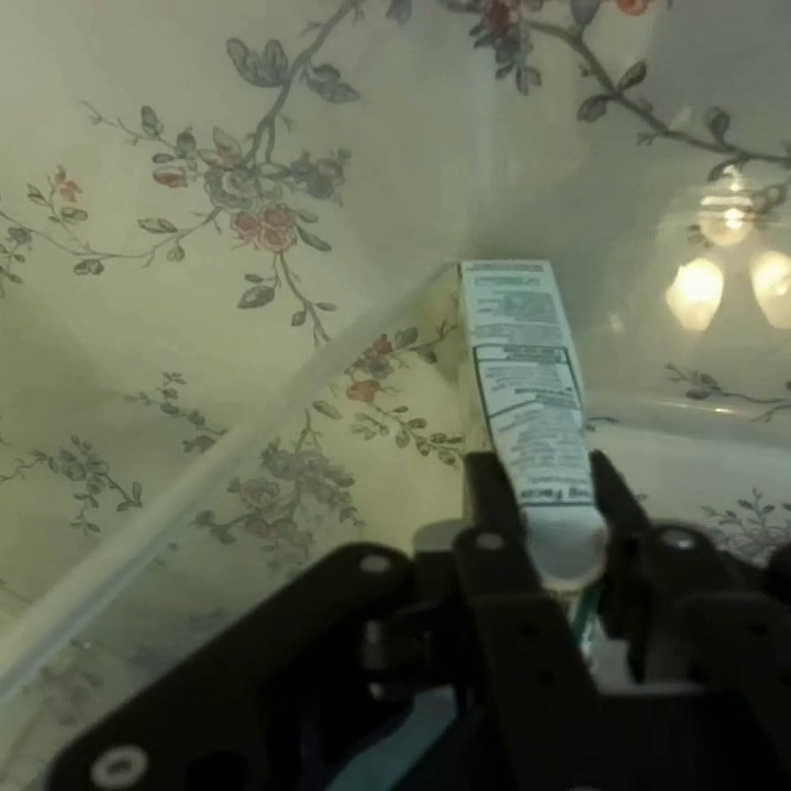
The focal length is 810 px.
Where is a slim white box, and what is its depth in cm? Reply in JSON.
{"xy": [531, 408], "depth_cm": 16.0}
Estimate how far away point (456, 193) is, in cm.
20.4
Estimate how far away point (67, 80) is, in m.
0.214
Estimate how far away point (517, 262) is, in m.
0.203
